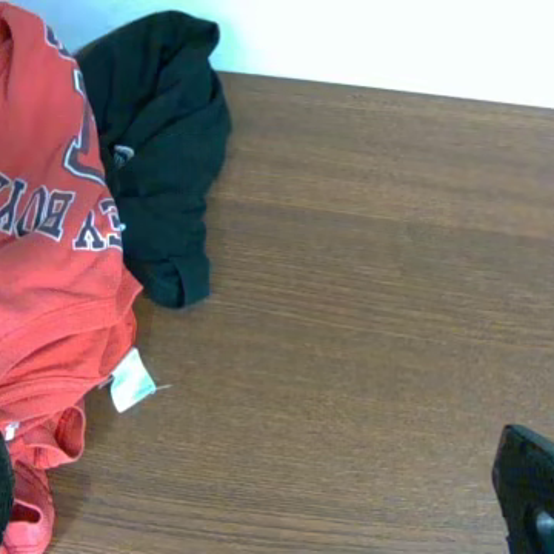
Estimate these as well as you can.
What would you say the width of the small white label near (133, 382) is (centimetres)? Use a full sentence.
The physical width of the small white label near (133, 382) comes out to 3.0 cm.
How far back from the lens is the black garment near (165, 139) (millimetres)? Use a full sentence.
The z-distance from the camera to the black garment near (165, 139) is 413 mm.
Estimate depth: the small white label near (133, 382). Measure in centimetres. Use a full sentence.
The small white label near (133, 382) sits 37.1 cm from the camera.
